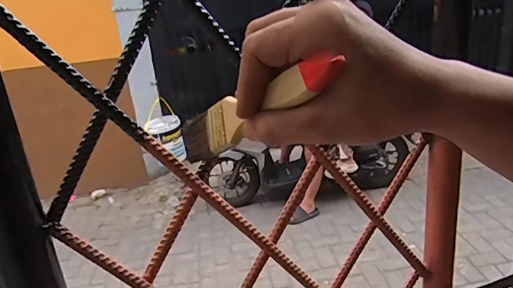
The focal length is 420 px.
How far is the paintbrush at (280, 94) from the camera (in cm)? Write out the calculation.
Edges: (187, 154), (344, 57)
Real size across the line of sight ≈ 11.7 cm
Size in pixels = √((344 - 187)² + (154 - 57)²) = 185 px
Depth = focal length × real size / size in pixels = 420 × 11.7 / 185 = 26.6 cm
